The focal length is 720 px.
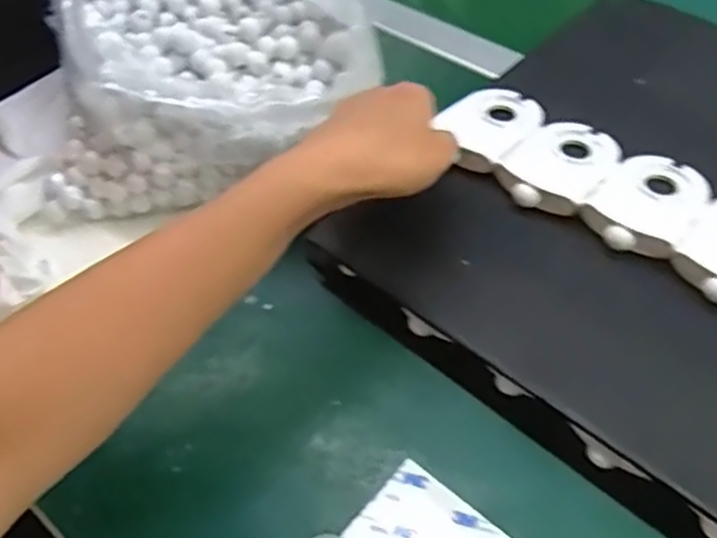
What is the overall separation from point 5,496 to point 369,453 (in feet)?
0.579

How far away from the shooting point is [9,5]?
1.783ft

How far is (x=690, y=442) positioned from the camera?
0.364 m

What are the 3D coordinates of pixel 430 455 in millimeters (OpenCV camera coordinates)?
(39, 100, 386)

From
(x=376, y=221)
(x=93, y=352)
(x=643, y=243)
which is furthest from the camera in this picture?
(x=376, y=221)

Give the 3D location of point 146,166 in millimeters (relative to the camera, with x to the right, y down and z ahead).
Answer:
(-139, -67, 472)

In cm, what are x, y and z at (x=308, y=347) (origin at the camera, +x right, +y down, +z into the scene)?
(-3.0, 4.8, 43.7)

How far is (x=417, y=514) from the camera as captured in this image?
363mm

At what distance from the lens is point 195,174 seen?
0.469 meters

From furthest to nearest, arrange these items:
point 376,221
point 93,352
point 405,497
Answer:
point 376,221
point 405,497
point 93,352

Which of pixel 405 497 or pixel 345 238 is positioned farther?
pixel 345 238

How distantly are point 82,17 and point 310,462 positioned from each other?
1.042 feet

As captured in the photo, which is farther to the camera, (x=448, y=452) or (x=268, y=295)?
(x=268, y=295)

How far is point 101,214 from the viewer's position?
1.612ft

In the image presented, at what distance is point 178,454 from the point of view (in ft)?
1.283

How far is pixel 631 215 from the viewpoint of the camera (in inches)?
16.81

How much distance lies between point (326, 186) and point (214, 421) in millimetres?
152

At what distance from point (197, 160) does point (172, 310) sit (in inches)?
6.32

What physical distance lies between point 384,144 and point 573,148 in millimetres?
178

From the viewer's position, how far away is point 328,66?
0.497 m

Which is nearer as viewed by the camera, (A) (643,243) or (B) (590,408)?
(B) (590,408)

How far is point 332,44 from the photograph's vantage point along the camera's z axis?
49.2 cm

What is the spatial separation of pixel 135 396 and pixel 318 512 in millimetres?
109
